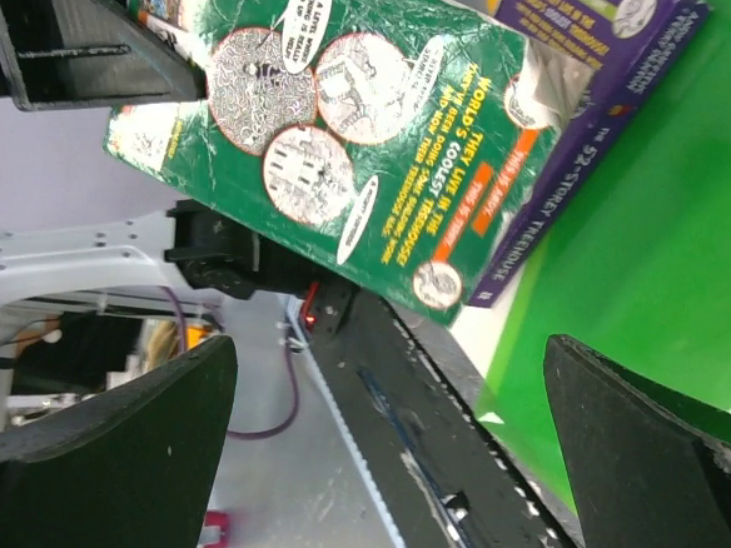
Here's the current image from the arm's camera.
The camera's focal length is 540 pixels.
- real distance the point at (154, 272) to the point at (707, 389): 45.3 cm
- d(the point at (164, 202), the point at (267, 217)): 61.4 cm
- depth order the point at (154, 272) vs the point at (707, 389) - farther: the point at (154, 272)
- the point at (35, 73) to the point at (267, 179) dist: 11.6 cm
